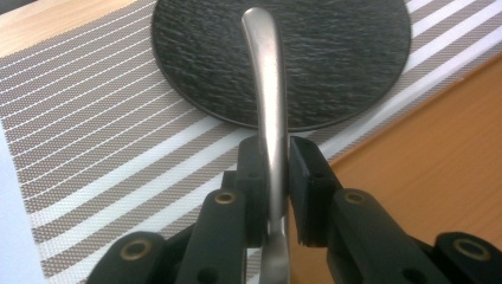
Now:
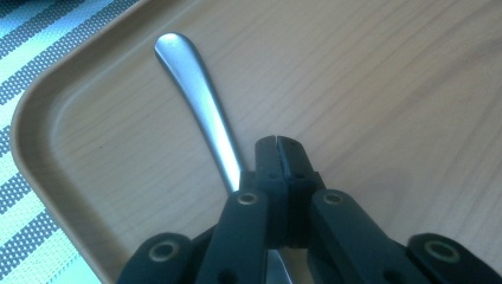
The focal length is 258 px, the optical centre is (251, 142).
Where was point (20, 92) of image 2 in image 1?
hidden
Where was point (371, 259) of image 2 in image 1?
on the gripper
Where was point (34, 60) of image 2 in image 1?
hidden
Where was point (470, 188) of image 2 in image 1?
out of view
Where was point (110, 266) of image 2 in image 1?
out of view
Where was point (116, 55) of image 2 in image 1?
hidden
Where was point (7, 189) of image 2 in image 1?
hidden
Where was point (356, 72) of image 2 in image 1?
out of view
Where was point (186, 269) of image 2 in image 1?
on the gripper
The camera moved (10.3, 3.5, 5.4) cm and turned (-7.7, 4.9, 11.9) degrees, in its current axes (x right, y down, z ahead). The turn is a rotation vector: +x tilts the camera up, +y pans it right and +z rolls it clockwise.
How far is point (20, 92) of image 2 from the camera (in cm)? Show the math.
In image 1: hidden, so can't triangulate
Depth by eye ≈ 12.7 cm
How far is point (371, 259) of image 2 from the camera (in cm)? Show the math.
In image 1: it moves with the camera, so can't triangulate
Depth by eye ≈ 5.0 cm
